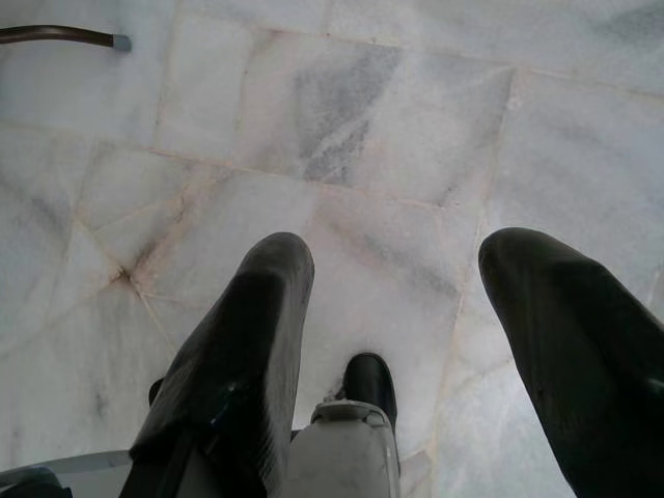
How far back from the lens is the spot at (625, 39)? Approx. 24.1 in
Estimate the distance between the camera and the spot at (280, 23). Approx. 26.6 in
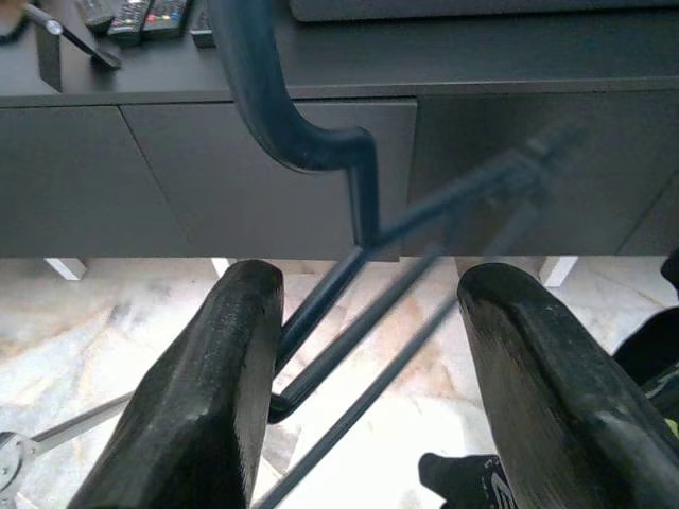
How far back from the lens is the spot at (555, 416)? Approx. 2.4 in
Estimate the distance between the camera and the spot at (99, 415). Approx. 26.6 in
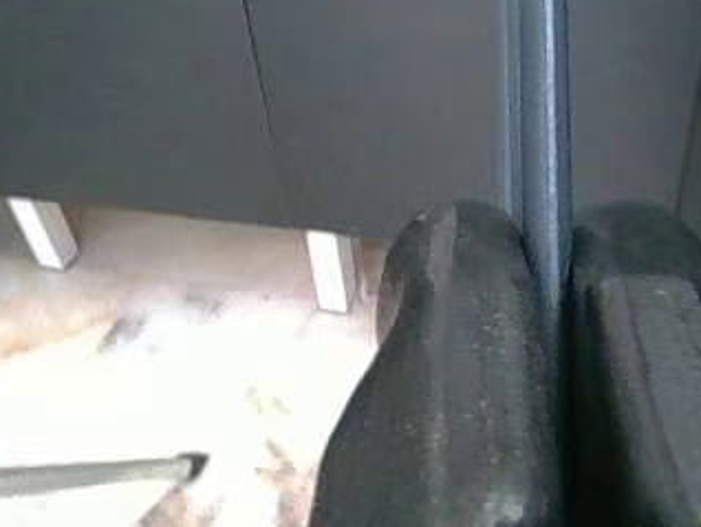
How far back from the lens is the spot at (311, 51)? Approx. 29.1 in
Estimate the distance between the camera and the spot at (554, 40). Approx. 3.4 in
